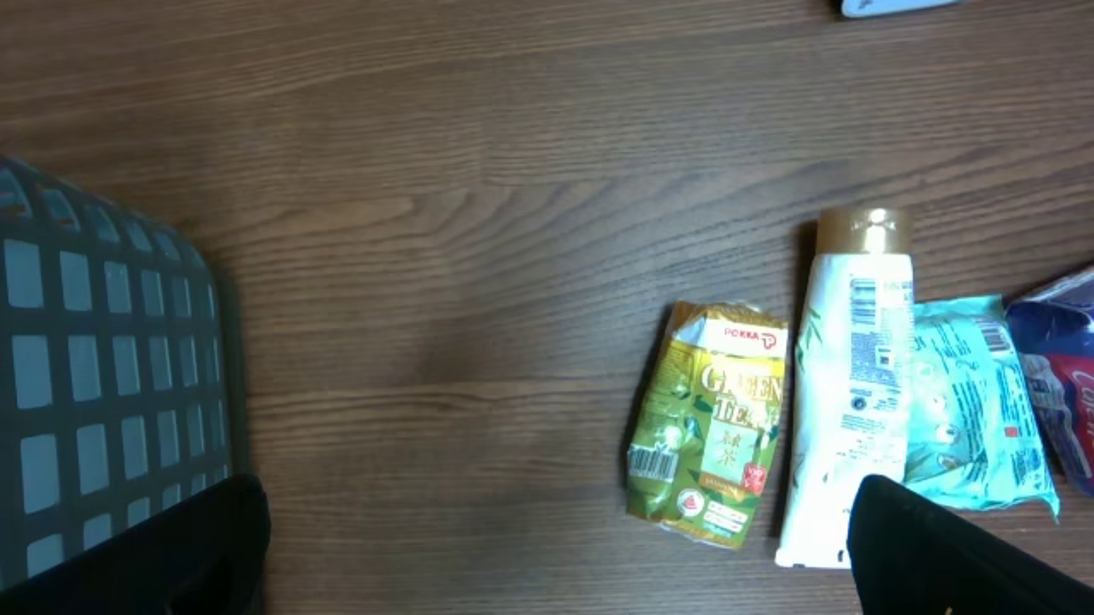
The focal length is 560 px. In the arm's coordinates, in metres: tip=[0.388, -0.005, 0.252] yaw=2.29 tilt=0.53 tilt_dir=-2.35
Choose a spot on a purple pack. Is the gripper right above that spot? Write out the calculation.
Purple pack: pixel (1050, 316)
Where the gripper would land: (564, 393)
Error right in the picture ≈ 0.266 m
Error up in the picture ≈ 0.047 m
Picture right, in the arm's axes = (cos(yaw), sin(yaw)) = (cos(2.29), sin(2.29)) = (-0.659, 0.752)
Picture up, in the arm's axes = (-sin(yaw), cos(yaw)) = (-0.752, -0.659)
Move = error right × picture right + error up × picture up = 0.266 × (-0.659, 0.752) + 0.047 × (-0.752, -0.659) = (-0.211, 0.169) m
New position = tip + move = (0.388, -0.005) + (-0.211, 0.169) = (0.177, 0.164) m
Distance to move = √((-0.211)² + 0.169²) = 0.270 m
Lined up (within 0.02 m)? 0.270 ≥ 0.02, so no
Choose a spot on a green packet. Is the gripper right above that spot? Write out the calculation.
Green packet: pixel (701, 451)
Where the gripper would land: (564, 393)
Error right in the picture ≈ 0.079 m
Error up in the picture ≈ -0.030 m
Picture right, in the arm's axes = (cos(yaw), sin(yaw)) = (cos(2.29), sin(2.29)) = (-0.659, 0.752)
Picture up, in the arm's axes = (-sin(yaw), cos(yaw)) = (-0.752, -0.659)
Move = error right × picture right + error up × picture up = 0.079 × (-0.659, 0.752) + (-0.030) × (-0.752, -0.659) = (-0.030, 0.079) m
New position = tip + move = (0.388, -0.005) + (-0.030, 0.079) = (0.358, 0.074) m
Distance to move = √((-0.030)² + 0.079²) = 0.085 m
Lined up (within 0.02 m)? 0.085 ≥ 0.02, so no
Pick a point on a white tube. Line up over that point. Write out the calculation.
White tube: pixel (852, 393)
Where the gripper would land: (564, 393)
Error right in the picture ≈ 0.162 m
Error up in the picture ≈ 0.003 m
Picture right, in the arm's axes = (cos(yaw), sin(yaw)) = (cos(2.29), sin(2.29)) = (-0.659, 0.752)
Picture up, in the arm's axes = (-sin(yaw), cos(yaw)) = (-0.752, -0.659)
Move = error right × picture right + error up × picture up = 0.162 × (-0.659, 0.752) + 0.003 × (-0.752, -0.659) = (-0.109, 0.120) m
New position = tip + move = (0.388, -0.005) + (-0.109, 0.120) = (0.279, 0.115) m
Distance to move = √((-0.109)² + 0.120²) = 0.162 m
Already lined up (within 0.02 m)? 0.162 ≥ 0.02, so no
